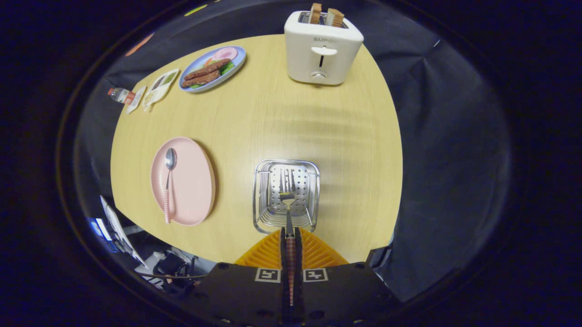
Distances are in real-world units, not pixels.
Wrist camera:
distance from point (219, 110) to point (273, 270) ... 340mm
farther object (point (277, 264) | point (186, 243)) ... point (186, 243)
dist point (186, 243) to point (221, 252) ... 122mm
farther item, point (221, 252) vs point (273, 270) ... point (221, 252)
Distance (point (386, 104), point (277, 264)) ... 385mm
distance camera to point (386, 104) ... 267mm
point (219, 110) depth from viewpoint ... 275mm
